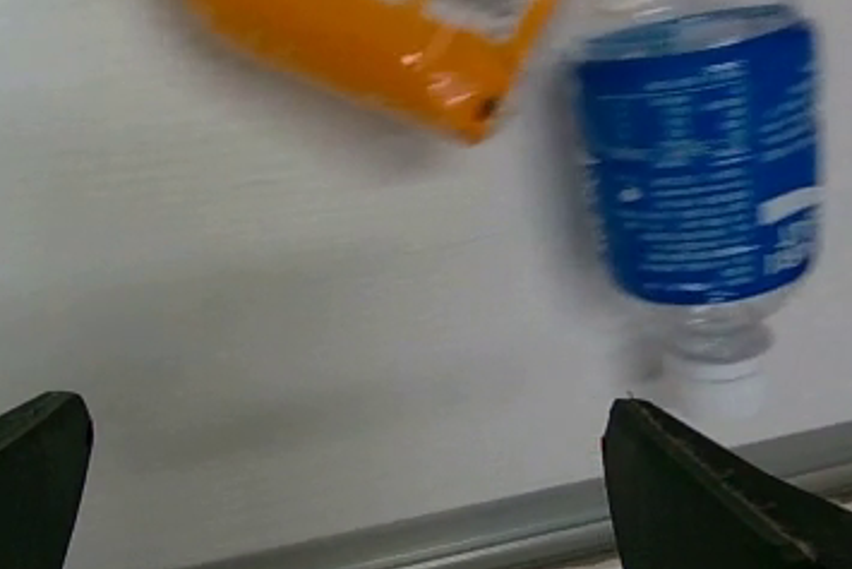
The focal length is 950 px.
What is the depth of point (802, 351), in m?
0.33
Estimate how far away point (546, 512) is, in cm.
33.0
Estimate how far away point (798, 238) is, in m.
0.25
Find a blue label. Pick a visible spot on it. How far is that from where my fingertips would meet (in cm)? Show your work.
Where the fingertips would meet: at (341, 417), depth ≈ 14.9 cm
Blue label: at (699, 140), depth ≈ 23.3 cm
Ahead = object depth - fingertip depth = 23.3 - 14.9 = 8.4 cm
Right of the fingertips ≈ 8.6 cm
Down from the fingertips ≈ -5.9 cm
Straight-line distance = √(ahead² + right² + down²) = √(8.4² + 8.6² + (-5.9)²) = 13.4 cm
